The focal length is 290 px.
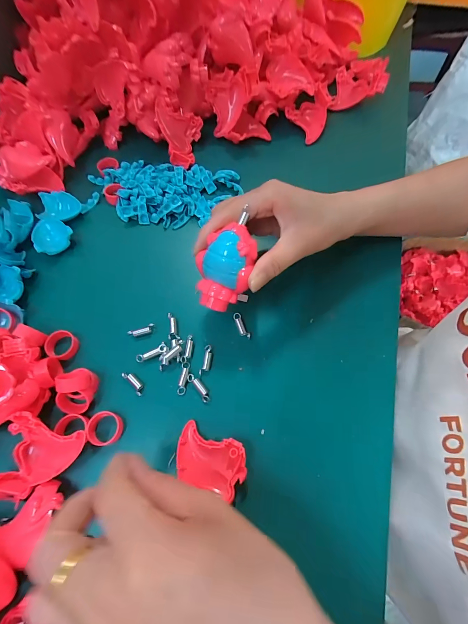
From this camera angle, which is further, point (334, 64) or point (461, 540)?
point (334, 64)

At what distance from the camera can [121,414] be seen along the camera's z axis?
0.25 m

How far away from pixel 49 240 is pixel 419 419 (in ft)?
1.27

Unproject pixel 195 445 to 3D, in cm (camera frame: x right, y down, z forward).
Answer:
(-3.1, 10.7, 23.1)

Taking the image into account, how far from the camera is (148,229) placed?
12.84 inches

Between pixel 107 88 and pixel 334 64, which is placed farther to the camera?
pixel 334 64

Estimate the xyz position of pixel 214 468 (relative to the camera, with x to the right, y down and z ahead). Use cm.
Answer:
(-1.5, 12.1, 22.3)

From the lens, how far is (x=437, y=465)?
0.19 m

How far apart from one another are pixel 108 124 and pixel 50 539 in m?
0.44

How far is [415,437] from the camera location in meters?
0.22

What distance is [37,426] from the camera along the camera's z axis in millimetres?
215

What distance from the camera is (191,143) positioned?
1.249 feet

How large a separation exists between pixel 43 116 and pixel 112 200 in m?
0.12

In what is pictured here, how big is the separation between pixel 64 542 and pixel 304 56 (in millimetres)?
528

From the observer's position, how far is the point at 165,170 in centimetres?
34.7

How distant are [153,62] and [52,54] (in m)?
0.10

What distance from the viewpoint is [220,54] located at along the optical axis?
1.157ft

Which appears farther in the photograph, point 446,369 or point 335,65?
point 335,65

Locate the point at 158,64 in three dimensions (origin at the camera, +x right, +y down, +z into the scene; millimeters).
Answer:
(-86, -283, 331)

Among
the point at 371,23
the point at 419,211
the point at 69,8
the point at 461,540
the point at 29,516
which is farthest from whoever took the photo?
the point at 371,23

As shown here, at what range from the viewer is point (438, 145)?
63.7 centimetres

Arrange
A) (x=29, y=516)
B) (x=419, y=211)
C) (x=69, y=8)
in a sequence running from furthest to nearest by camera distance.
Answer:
1. (x=69, y=8)
2. (x=419, y=211)
3. (x=29, y=516)

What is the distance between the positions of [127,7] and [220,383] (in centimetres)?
43.9
